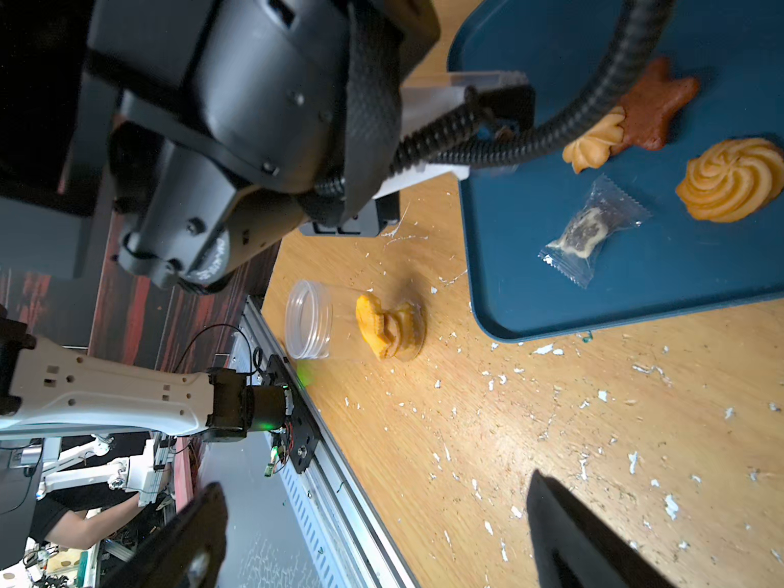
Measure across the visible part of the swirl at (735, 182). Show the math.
Physical size: about 3.9 cm
Endpoints: (713, 146), (754, 211)
Apparent size = sqrt((754 - 713)^2 + (211 - 146)^2) = 77 px
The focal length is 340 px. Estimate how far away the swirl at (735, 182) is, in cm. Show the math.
Distance = focal length * physical size / apparent size = 340 * 3.9 / 77 = 17.2 cm
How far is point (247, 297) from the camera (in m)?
0.773
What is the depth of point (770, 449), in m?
0.164
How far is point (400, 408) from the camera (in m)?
0.361
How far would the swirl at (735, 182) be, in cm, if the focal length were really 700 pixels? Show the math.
Distance = focal length * physical size / apparent size = 700 * 3.9 / 77 = 35.5 cm
